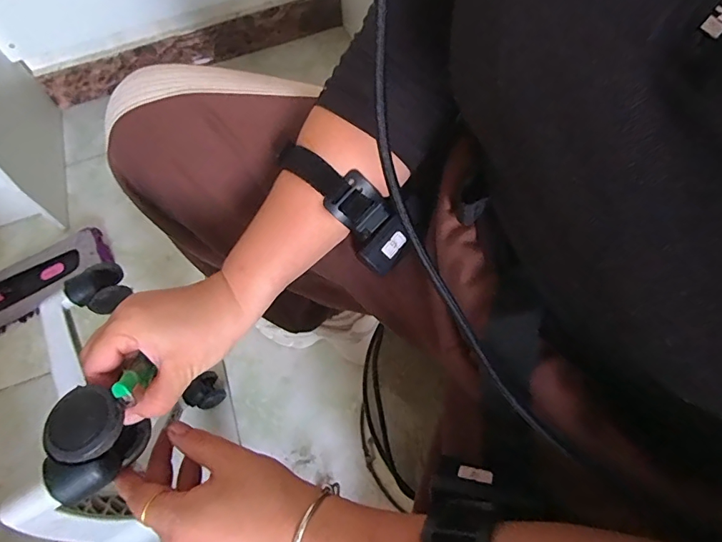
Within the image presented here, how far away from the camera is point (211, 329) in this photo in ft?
1.041

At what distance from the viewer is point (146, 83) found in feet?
1.288

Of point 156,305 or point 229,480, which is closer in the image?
point 229,480

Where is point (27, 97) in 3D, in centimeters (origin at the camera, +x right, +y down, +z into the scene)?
(-77.5, -40.3, 105.7)

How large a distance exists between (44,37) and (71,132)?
202 mm

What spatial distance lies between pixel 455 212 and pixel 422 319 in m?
0.105

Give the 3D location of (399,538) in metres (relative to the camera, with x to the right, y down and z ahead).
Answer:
(0.021, 0.145, 0.247)

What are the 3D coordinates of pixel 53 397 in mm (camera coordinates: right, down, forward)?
(-531, 218, 784)

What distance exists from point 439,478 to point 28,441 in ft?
2.461

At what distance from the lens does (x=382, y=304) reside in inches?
15.93

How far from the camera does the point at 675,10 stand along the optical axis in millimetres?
135

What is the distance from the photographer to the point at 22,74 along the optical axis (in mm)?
1025

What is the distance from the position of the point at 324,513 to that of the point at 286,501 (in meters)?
0.025

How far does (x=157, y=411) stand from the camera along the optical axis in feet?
1.008

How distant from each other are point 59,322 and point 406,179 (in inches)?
16.23

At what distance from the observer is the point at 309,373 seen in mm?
803

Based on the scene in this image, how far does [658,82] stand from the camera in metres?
0.140

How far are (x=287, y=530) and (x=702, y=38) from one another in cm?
29.0

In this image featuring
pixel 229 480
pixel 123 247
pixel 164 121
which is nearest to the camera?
pixel 229 480

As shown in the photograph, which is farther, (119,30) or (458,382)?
(119,30)

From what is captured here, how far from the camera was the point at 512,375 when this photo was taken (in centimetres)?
27.1

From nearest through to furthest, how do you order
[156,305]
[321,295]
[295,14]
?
[156,305]
[321,295]
[295,14]

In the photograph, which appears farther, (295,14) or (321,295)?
(295,14)
